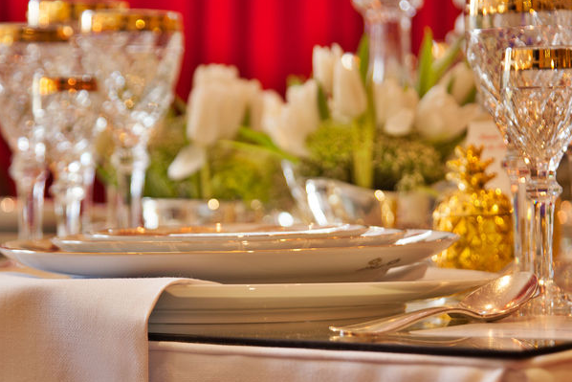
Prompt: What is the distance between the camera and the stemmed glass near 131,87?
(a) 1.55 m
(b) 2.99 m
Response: a

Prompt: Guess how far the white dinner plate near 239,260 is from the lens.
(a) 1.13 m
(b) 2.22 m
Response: a

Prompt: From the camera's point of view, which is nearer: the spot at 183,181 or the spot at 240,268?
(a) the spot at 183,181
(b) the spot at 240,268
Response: b

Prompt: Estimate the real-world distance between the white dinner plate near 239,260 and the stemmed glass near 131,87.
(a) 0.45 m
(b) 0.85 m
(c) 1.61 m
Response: a

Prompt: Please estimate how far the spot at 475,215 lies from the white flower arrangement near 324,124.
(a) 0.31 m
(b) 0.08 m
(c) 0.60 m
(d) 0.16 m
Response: a

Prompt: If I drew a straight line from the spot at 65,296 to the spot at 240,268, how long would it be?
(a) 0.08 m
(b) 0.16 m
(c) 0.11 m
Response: c

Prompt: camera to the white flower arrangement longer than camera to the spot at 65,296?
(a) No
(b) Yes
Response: b

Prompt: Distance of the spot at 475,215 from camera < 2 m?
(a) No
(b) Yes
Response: b

